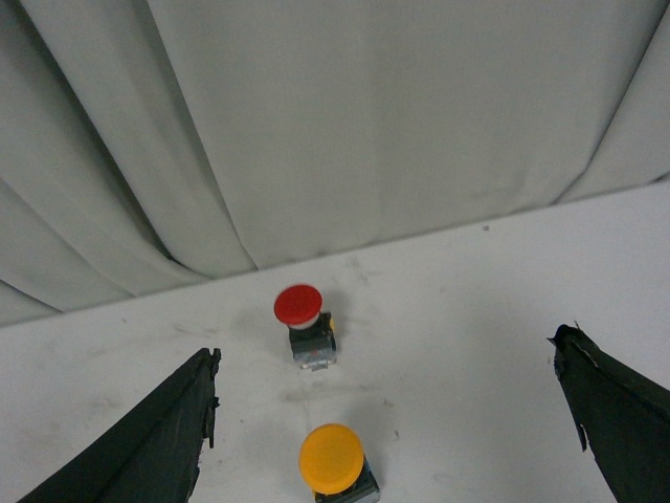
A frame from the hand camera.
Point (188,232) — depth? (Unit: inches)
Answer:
15.0 in.
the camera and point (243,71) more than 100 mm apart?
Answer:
Yes.
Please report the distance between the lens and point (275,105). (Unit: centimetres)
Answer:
29.1 cm.
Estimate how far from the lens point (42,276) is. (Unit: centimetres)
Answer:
39.6 cm.
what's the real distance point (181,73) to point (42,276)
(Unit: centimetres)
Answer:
26.4 cm.
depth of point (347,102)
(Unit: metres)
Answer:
0.299 m.
